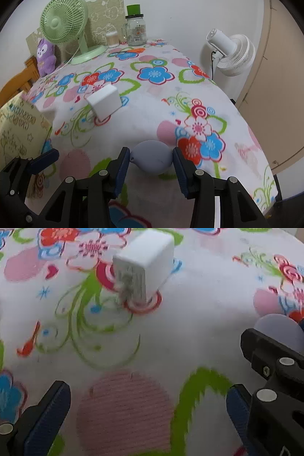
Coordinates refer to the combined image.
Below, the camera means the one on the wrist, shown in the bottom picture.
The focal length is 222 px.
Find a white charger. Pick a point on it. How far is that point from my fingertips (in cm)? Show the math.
Where the fingertips would meet: at (147, 380), depth ≈ 13.1 cm
White charger: at (143, 269), depth ≈ 14.0 cm
Forward = object depth − fingertip depth = 14.0 − 13.1 = 0.9 cm
Right of the fingertips ≈ -0.2 cm
Down from the fingertips ≈ -6.9 cm
Distance = √(forward² + right² + down²) = √(0.9² + (-0.2)² + (-6.9)²) = 7.0 cm
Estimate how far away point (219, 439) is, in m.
0.11
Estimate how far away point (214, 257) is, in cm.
20.2
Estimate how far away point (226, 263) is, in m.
0.20
